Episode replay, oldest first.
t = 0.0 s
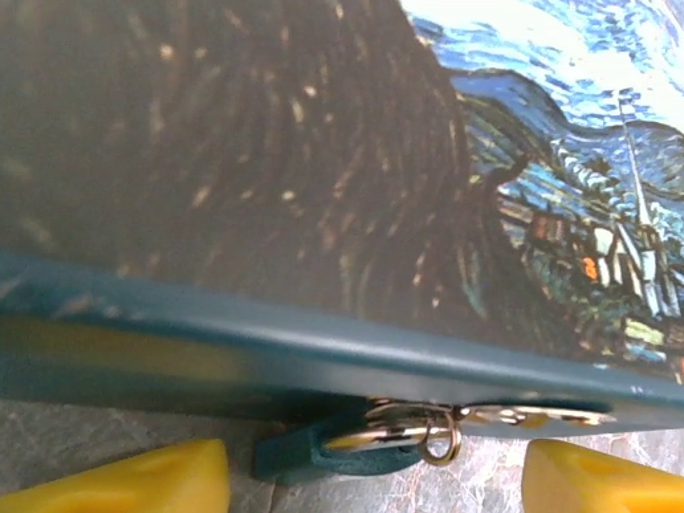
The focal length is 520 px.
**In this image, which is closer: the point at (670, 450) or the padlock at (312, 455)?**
The padlock at (312, 455)

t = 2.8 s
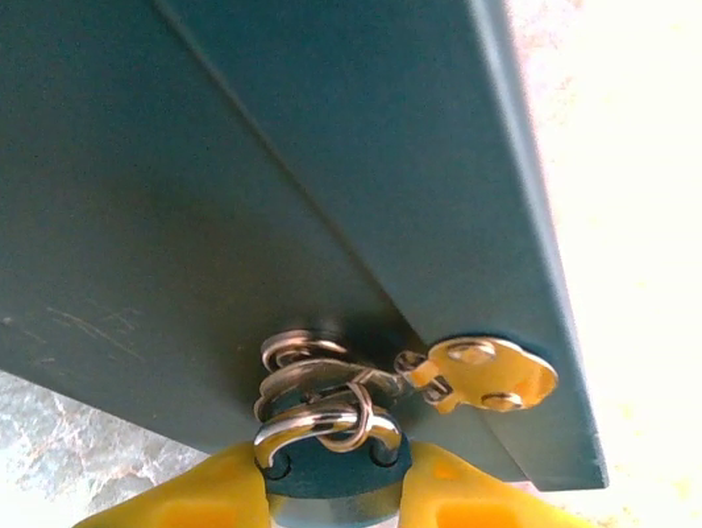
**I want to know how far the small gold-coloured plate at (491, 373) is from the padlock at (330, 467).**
3.0 centimetres

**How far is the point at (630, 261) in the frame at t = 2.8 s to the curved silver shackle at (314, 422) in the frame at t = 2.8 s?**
62.1 centimetres

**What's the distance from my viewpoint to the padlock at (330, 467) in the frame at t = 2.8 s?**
8.1 centimetres

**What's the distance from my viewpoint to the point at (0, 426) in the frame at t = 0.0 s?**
8.8 centimetres

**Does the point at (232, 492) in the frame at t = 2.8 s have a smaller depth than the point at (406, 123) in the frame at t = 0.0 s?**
No

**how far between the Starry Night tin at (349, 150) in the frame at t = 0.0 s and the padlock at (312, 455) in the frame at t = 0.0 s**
6.0 centimetres

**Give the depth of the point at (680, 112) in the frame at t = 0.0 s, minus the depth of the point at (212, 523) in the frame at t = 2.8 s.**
2.2 centimetres

